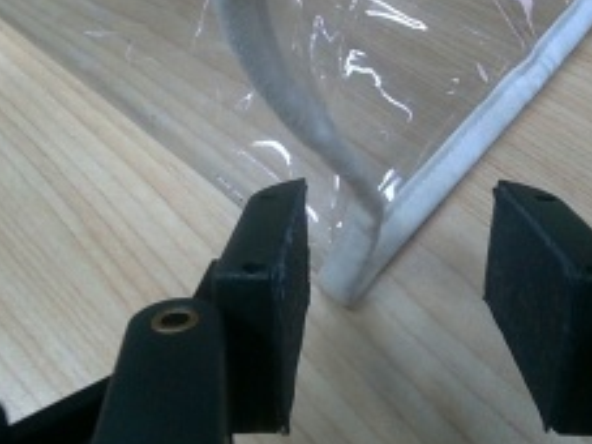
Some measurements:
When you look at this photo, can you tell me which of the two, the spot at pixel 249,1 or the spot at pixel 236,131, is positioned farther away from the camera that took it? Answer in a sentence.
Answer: My answer is the spot at pixel 236,131.
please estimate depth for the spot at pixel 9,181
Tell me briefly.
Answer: Depth: 0.176 metres.
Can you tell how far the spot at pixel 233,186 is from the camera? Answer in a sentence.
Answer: Its depth is about 0.167 metres.
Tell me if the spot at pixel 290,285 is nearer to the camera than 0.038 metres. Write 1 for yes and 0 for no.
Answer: 0
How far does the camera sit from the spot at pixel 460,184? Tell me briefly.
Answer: Estimated at 0.161 metres.
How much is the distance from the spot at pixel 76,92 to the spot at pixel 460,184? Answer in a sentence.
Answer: The distance is about 0.129 metres.
